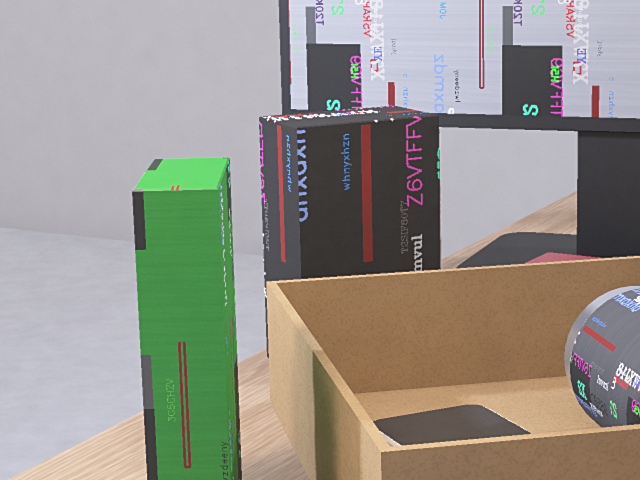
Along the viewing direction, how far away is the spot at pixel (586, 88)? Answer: approximately 1187 mm
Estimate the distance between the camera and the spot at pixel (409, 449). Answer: approximately 599 mm
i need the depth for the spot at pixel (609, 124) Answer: approximately 1186 mm
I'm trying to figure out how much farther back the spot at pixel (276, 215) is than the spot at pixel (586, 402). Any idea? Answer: approximately 162 mm
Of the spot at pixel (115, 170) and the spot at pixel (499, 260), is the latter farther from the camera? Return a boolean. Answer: false
